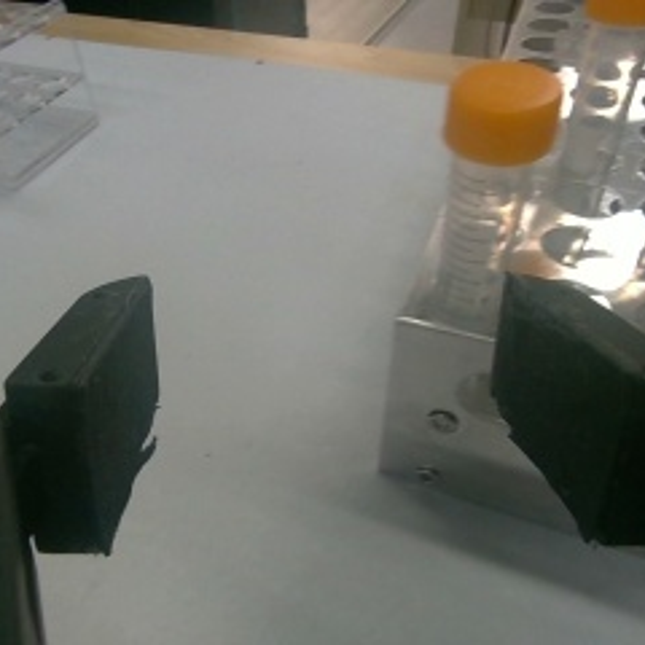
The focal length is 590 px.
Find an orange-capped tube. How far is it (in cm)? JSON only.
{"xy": [501, 127], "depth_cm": 10.4}
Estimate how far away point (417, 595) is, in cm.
16.7
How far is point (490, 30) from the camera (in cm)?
138.1
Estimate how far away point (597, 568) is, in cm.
16.9
